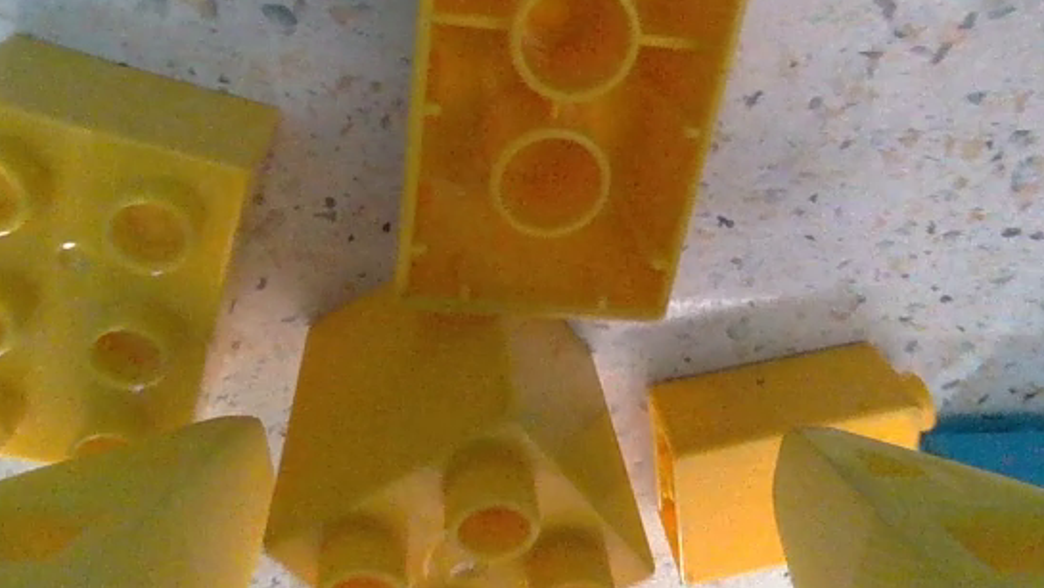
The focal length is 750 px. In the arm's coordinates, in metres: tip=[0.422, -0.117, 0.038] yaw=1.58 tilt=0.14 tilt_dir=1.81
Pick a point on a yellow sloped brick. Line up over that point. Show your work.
Yellow sloped brick: pixel (454, 468)
Where the gripper would land: (521, 462)
Offset right in the picture: about -0.009 m
Offset up in the picture: about 0.013 m
Picture right, in the arm's axes = (cos(yaw), sin(yaw)) = (cos(1.58), sin(1.58)) = (-0.009, 1.000)
Picture up, in the arm's axes = (-sin(yaw), cos(yaw)) = (-1.000, -0.009)
Move = offset right * picture right + offset up * picture up = -0.009 * (-0.009, 1.000) + 0.013 * (-1.000, -0.009) = (-0.013, -0.009) m
Target = tip + move = (0.422, -0.117) + (-0.013, -0.009) = (0.409, -0.126) m
Distance to move = sqrt((-0.013)^2 + (-0.009)^2) = 0.016 m
Lined up before the move (within 0.02 m)? 0.016 < 0.02, so yes
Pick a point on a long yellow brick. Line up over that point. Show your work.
Long yellow brick: pixel (598, 18)
Where the gripper would land: (521, 462)
Offset right in the picture: about 0.008 m
Offset up in the picture: about 0.054 m
Picture right, in the arm's axes = (cos(yaw), sin(yaw)) = (cos(1.58), sin(1.58)) = (-0.009, 1.000)
Picture up, in the arm's axes = (-sin(yaw), cos(yaw)) = (-1.000, -0.009)
Move = offset right * picture right + offset up * picture up = 0.008 * (-0.009, 1.000) + 0.054 * (-1.000, -0.009) = (-0.054, 0.008) m
Target = tip + move = (0.422, -0.117) + (-0.054, 0.008) = (0.368, -0.109) m
Distance to move = sqrt((-0.054)^2 + 0.008^2) = 0.055 m
Lined up before the move (within 0.02 m)? 0.055 >= 0.02, so no
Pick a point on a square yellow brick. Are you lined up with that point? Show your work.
Square yellow brick: pixel (81, 248)
Where the gripper would land: (521, 462)
Offset right in the picture: about -0.047 m
Offset up in the picture: about 0.031 m
Picture right, in the arm's axes = (cos(yaw), sin(yaw)) = (cos(1.58), sin(1.58)) = (-0.009, 1.000)
Picture up, in the arm's axes = (-sin(yaw), cos(yaw)) = (-1.000, -0.009)
Move = offset right * picture right + offset up * picture up = -0.047 * (-0.009, 1.000) + 0.031 * (-1.000, -0.009) = (-0.031, -0.047) m
Target = tip + move = (0.422, -0.117) + (-0.031, -0.047) = (0.391, -0.164) m
Distance to move = sqrt((-0.031)^2 + (-0.047)^2) = 0.056 m
Lined up (within 0.02 m)? 0.056 >= 0.02, so no
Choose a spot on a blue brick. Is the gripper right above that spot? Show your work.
Blue brick: pixel (1029, 454)
Where the gripper would land: (521, 462)
Offset right in the picture: about 0.089 m
Offset up in the picture: about -0.025 m
Picture right, in the arm's axes = (cos(yaw), sin(yaw)) = (cos(1.58), sin(1.58)) = (-0.009, 1.000)
Picture up, in the arm's axes = (-sin(yaw), cos(yaw)) = (-1.000, -0.009)
Move = offset right * picture right + offset up * picture up = 0.089 * (-0.009, 1.000) + (-0.025) * (-1.000, -0.009) = (0.024, 0.089) m
Target = tip + move = (0.422, -0.117) + (0.024, 0.089) = (0.446, -0.028) m
Distance to move = sqrt(0.024^2 + 0.089^2) = 0.092 m
Lined up (within 0.02 m)? 0.092 >= 0.02, so no
